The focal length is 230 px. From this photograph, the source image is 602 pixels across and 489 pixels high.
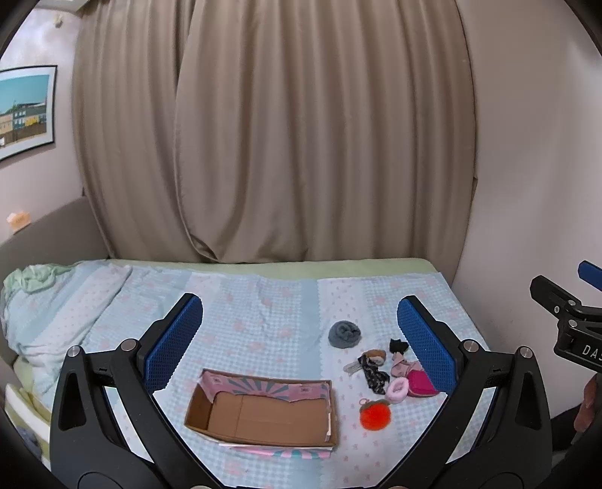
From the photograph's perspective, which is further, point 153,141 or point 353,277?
point 353,277

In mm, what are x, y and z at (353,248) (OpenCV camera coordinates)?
(250, 57, 1058)

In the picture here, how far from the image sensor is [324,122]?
816mm

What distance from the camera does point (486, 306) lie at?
2.365 feet

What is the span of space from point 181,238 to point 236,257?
0.265m

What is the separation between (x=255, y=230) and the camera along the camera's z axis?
97.9 cm

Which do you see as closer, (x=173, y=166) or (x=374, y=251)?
(x=173, y=166)

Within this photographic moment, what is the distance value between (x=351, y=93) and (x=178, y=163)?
29.50 inches

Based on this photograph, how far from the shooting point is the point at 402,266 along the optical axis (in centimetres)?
104.7

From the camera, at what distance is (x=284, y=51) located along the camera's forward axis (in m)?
0.679

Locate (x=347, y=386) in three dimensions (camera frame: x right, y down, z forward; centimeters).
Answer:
(14.3, 44.7, 57.4)

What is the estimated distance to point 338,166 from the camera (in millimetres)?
913

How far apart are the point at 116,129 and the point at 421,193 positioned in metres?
1.479

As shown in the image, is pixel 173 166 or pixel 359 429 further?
pixel 173 166

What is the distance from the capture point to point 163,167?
824mm

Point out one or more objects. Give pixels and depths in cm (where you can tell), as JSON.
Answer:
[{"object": "magenta pouch", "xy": [421, 384]}, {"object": "open cardboard box", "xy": [263, 414], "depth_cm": 46.0}, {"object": "pink scrunchie", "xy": [397, 389]}, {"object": "light blue checked sheet", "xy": [263, 301], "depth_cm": 91.5}, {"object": "bunched blanket", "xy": [45, 309]}, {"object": "dark patterned band", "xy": [374, 372]}]

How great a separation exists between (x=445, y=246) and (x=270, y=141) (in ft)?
3.016

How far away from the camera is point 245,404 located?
1.584ft
